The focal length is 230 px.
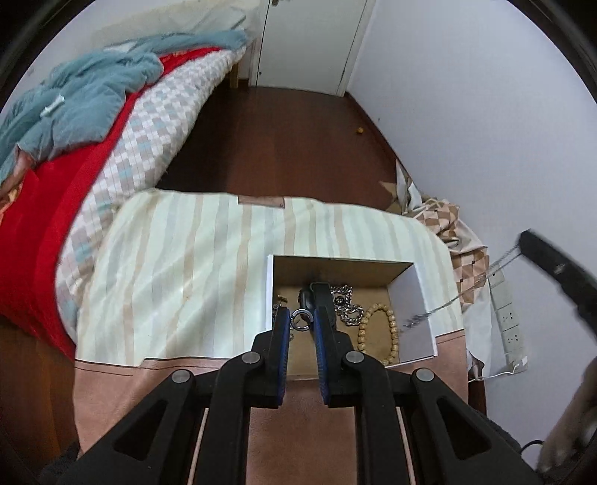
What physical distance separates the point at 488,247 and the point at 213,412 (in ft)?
3.25

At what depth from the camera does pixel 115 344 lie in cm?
19.4

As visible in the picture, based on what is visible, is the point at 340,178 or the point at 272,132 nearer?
the point at 340,178

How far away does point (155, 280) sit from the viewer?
0.811 feet

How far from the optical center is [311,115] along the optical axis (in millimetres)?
1505

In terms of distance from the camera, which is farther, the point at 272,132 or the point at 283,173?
the point at 272,132

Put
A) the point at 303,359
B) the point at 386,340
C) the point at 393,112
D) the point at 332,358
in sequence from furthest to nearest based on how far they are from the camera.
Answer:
the point at 393,112 > the point at 386,340 > the point at 303,359 > the point at 332,358

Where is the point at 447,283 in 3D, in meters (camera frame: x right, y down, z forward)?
(0.259, 0.054, 0.339)

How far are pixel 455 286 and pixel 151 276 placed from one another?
1.570ft

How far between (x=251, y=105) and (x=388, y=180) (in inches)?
45.55

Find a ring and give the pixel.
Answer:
[300,320]

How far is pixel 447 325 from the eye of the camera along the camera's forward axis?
0.987ft

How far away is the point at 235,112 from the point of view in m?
1.35

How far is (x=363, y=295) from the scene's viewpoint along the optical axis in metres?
0.30

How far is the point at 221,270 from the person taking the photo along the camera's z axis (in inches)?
10.49

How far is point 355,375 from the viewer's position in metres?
0.07

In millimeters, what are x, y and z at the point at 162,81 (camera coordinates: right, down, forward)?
(-478, -598, 516)

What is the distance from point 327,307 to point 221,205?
0.22m
